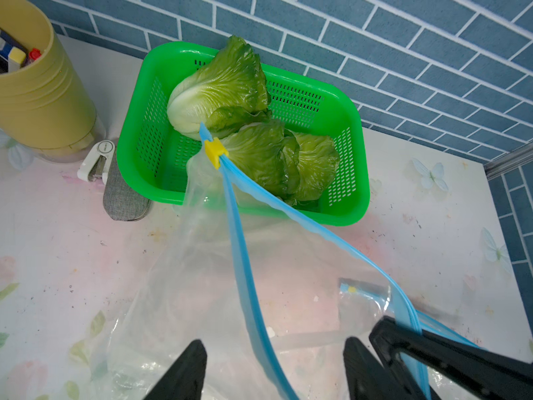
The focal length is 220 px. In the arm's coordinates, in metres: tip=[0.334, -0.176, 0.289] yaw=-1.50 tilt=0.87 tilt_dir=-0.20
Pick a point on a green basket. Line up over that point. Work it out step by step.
Green basket: pixel (353, 208)
Going straight down, the gripper lands at: (219, 315)
Offset right in the image: about 0.194 m
Offset up in the image: about 0.149 m
Image right, in the arm's axes = (cos(yaw), sin(yaw)) = (cos(-1.50), sin(-1.50)) = (0.071, -0.997)
Image up, in the arm's axes = (-sin(yaw), cos(yaw)) = (0.997, 0.071)
Move = offset right * image right + offset up * image up = 0.194 * (0.071, -0.997) + 0.149 * (0.997, 0.071) = (0.162, -0.183) m
New position = tip + move = (0.334, -0.176) + (0.162, -0.183) = (0.496, -0.359) m
Distance to move = sqrt(0.162^2 + (-0.183)^2) = 0.244 m
Lined up to begin with (within 0.02 m)? 0.244 >= 0.02, so no
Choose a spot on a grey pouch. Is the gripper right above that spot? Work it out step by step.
Grey pouch: pixel (124, 197)
Going straight down, the gripper lands at: (219, 315)
Offset right in the image: about -0.151 m
Offset up in the image: about 0.152 m
Image right, in the arm's axes = (cos(yaw), sin(yaw)) = (cos(-1.50), sin(-1.50)) = (0.071, -0.997)
Image up, in the arm's axes = (-sin(yaw), cos(yaw)) = (0.997, 0.071)
Move = offset right * image right + offset up * image up = -0.151 * (0.071, -0.997) + 0.152 * (0.997, 0.071) = (0.141, 0.161) m
New position = tip + move = (0.334, -0.176) + (0.141, 0.161) = (0.475, -0.015) m
Distance to move = sqrt(0.141^2 + 0.161^2) = 0.214 m
Lined up (within 0.02 m)? 0.214 >= 0.02, so no
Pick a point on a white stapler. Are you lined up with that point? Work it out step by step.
White stapler: pixel (96, 160)
Going straight down, the gripper lands at: (219, 315)
Offset right in the image: about -0.202 m
Offset up in the image: about 0.209 m
Image right, in the arm's axes = (cos(yaw), sin(yaw)) = (cos(-1.50), sin(-1.50)) = (0.071, -0.997)
Image up, in the arm's axes = (-sin(yaw), cos(yaw)) = (0.997, 0.071)
Move = offset right * image right + offset up * image up = -0.202 * (0.071, -0.997) + 0.209 * (0.997, 0.071) = (0.194, 0.216) m
New position = tip + move = (0.334, -0.176) + (0.194, 0.216) = (0.528, 0.040) m
Distance to move = sqrt(0.194^2 + 0.216^2) = 0.290 m
Lined up (within 0.02 m)? 0.290 >= 0.02, so no
